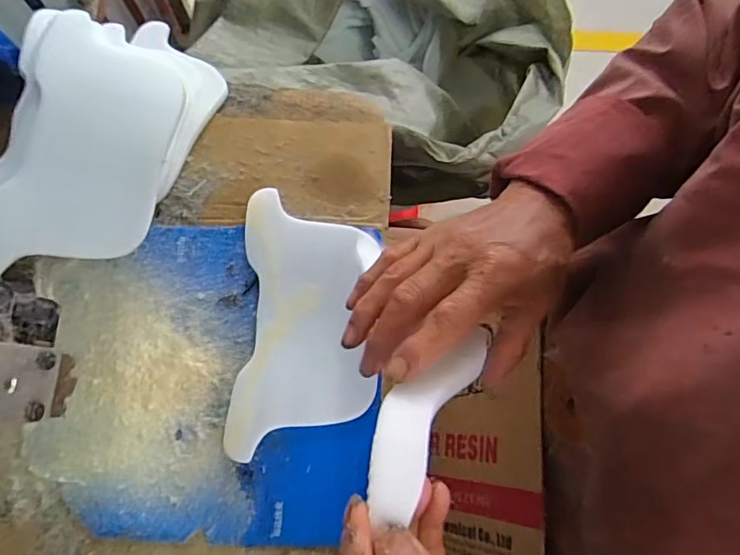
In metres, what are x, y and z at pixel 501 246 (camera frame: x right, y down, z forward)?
(0.076, -0.018, 0.302)

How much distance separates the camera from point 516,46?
2.583ft

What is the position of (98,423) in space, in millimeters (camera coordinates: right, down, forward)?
(-254, 136, 484)

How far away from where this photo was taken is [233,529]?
0.464 metres

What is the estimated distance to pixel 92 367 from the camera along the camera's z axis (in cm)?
49.3

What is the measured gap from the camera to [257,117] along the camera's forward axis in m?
0.577

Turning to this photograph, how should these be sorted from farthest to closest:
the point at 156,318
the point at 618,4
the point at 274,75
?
the point at 618,4, the point at 274,75, the point at 156,318

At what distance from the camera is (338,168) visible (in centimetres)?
56.6

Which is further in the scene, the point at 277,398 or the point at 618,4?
the point at 618,4

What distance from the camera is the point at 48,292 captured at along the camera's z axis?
515 millimetres

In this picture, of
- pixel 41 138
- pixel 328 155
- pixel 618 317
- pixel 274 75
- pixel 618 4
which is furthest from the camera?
pixel 618 4

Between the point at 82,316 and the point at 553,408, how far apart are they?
45.2 cm

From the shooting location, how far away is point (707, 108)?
35.5 centimetres

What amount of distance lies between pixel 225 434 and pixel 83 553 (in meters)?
0.159

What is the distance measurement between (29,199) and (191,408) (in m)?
0.229

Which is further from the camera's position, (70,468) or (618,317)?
(70,468)

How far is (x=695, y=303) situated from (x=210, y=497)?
417 mm

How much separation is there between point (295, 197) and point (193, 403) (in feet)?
0.748

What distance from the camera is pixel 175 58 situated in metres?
0.587

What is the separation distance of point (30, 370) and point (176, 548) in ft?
1.000

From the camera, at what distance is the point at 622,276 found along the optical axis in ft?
1.219

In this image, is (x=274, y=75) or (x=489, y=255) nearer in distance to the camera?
(x=489, y=255)

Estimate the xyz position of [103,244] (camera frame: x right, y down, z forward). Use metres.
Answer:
(-0.233, -0.029, 0.454)
